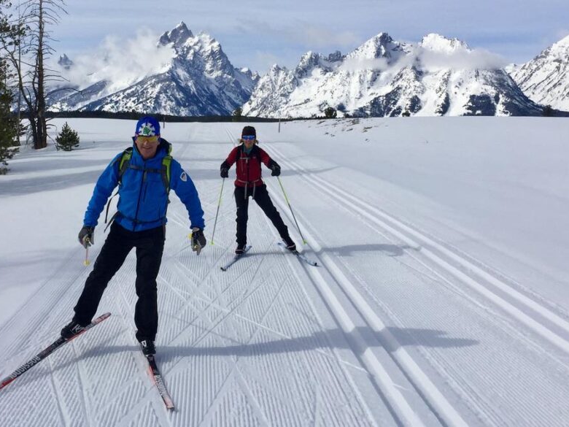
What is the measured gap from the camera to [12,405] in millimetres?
3739

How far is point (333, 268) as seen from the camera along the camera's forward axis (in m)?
6.79

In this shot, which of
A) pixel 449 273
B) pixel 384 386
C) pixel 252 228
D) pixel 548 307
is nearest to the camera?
pixel 384 386

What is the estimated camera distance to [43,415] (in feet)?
11.9

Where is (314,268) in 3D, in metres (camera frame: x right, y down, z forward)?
(0.45, 0.81, 6.85)

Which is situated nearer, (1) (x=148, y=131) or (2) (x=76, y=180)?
(1) (x=148, y=131)

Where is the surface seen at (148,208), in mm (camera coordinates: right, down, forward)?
(-1211, -46, 4276)

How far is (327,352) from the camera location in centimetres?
445

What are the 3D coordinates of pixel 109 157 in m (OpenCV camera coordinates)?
(-8.00, -2.58, 22.03)

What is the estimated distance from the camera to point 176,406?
371 cm

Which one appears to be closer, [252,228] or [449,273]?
[449,273]

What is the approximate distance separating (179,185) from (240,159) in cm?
310

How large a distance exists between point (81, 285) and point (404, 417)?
4535 millimetres

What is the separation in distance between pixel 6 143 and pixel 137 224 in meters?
11.4

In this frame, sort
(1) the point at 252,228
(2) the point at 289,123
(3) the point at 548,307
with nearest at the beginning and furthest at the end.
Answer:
1. (3) the point at 548,307
2. (1) the point at 252,228
3. (2) the point at 289,123

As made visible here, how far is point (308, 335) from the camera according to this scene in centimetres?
479

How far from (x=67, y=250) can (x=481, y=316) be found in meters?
6.39

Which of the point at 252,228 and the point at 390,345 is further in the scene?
the point at 252,228

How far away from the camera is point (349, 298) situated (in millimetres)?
5737

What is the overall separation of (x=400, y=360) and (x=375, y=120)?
3393 centimetres

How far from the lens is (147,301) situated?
4.27m

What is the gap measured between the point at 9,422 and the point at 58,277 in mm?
3258

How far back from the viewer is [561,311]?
525 cm
